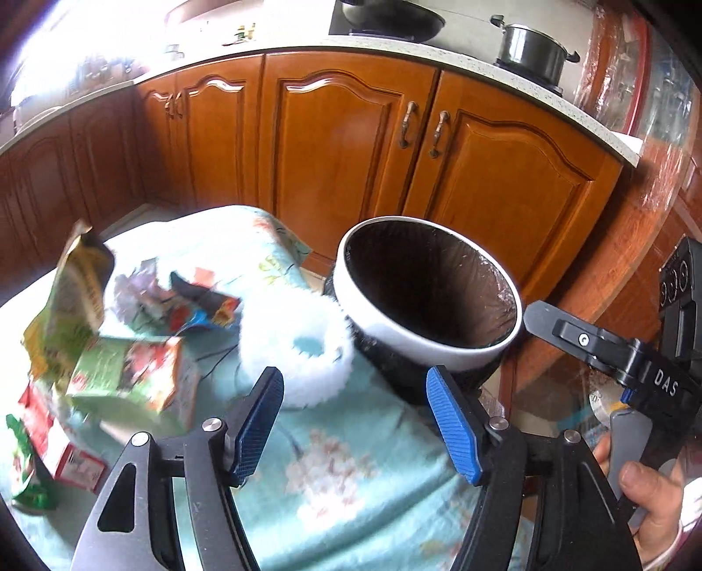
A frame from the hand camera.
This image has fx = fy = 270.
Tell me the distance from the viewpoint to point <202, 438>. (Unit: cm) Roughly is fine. About 7 cm.
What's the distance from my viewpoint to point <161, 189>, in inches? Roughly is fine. About 41 in.
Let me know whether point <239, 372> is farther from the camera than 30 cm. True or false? False.
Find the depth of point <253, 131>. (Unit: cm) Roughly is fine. About 65 cm.
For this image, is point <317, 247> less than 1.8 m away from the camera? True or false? True.
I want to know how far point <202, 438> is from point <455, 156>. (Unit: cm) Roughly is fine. About 62 cm.
